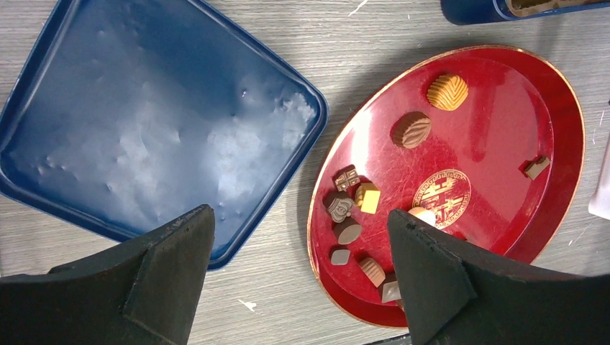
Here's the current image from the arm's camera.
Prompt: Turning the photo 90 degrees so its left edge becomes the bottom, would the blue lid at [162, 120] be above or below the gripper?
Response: below

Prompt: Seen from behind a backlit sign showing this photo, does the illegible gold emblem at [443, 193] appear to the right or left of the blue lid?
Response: left

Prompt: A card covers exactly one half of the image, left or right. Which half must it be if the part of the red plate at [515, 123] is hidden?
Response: right

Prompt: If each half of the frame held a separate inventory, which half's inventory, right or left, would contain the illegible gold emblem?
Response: right

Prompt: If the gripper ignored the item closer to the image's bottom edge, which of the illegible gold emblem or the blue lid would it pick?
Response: the blue lid

